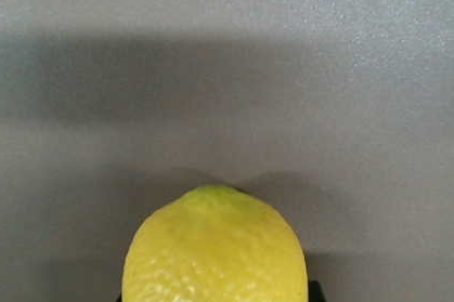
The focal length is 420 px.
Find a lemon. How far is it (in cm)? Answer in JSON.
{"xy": [213, 279], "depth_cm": 10.5}
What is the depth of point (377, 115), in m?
0.145
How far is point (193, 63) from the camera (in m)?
0.142
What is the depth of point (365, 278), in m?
0.160
